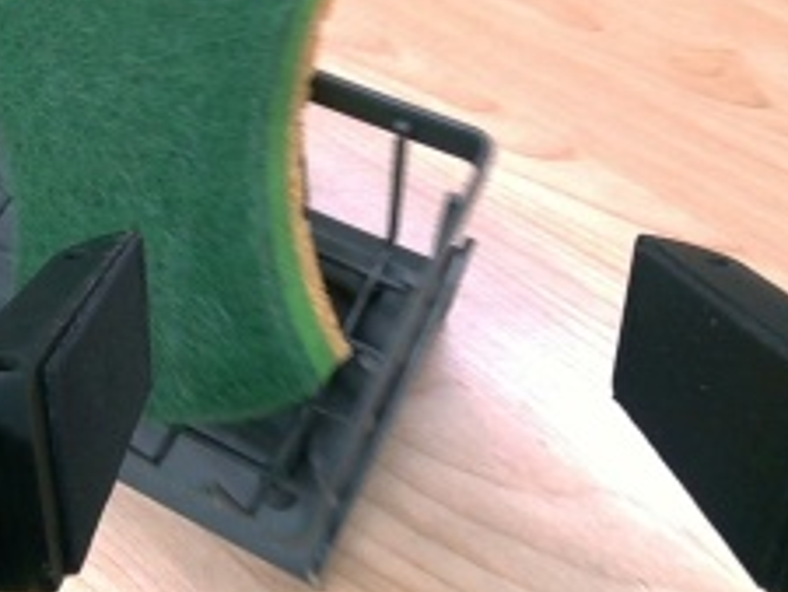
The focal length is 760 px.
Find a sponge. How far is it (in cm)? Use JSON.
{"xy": [138, 33], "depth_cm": 14.8}
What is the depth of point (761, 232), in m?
0.257
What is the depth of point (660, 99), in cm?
28.2
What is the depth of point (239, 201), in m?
0.149
